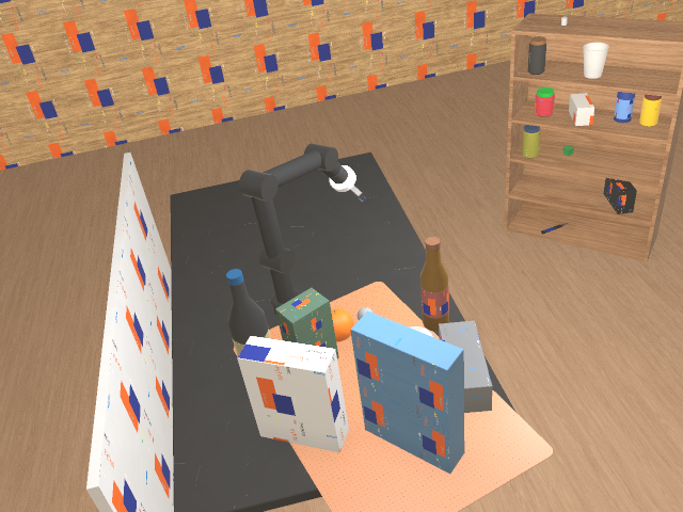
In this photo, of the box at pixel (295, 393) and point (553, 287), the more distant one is point (553, 287).
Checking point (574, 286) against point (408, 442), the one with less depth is point (408, 442).
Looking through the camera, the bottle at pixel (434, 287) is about 4.6 ft away.
